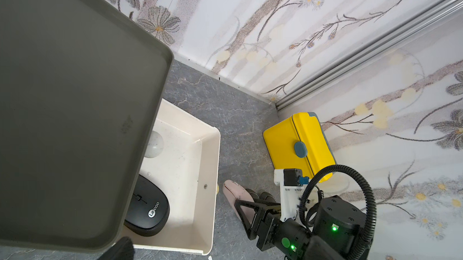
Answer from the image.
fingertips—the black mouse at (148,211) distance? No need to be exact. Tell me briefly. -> About 18 cm.
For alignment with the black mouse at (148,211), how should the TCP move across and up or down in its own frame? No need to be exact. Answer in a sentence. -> Shift 9 cm to the left and 10 cm down.
